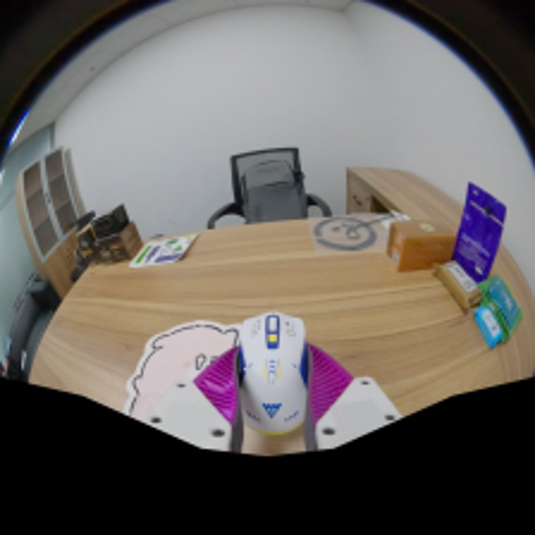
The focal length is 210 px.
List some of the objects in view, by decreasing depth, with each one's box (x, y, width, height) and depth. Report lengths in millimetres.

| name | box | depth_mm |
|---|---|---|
| black office chair | [208, 148, 124, 81] | 1067 |
| colorful booklet | [129, 234, 69, 34] | 556 |
| brown cardboard box | [93, 222, 50, 41] | 532 |
| small brown box | [387, 220, 69, 52] | 308 |
| pink cartoon mouse pad | [124, 320, 117, 100] | 276 |

